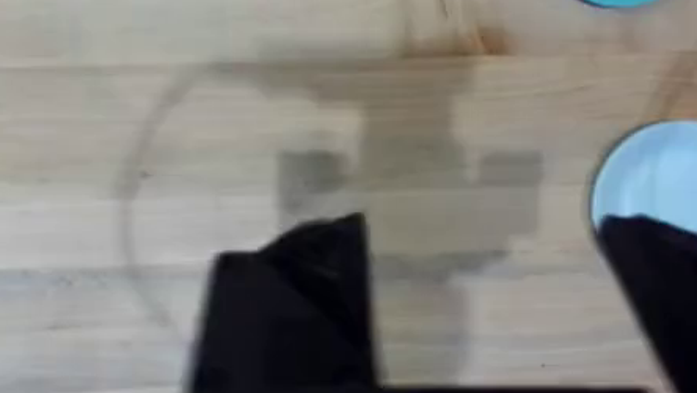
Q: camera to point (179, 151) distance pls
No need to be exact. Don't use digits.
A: thirty-nine centimetres
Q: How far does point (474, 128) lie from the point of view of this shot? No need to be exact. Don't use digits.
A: forty centimetres
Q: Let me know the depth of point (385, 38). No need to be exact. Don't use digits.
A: thirty-eight centimetres
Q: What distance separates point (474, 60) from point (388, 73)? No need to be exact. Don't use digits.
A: six centimetres
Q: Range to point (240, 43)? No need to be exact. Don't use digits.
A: thirty-eight centimetres
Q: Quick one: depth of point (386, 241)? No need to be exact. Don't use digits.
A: forty centimetres
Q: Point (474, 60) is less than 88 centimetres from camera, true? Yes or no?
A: yes
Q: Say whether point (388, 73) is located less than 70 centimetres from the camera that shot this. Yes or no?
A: yes
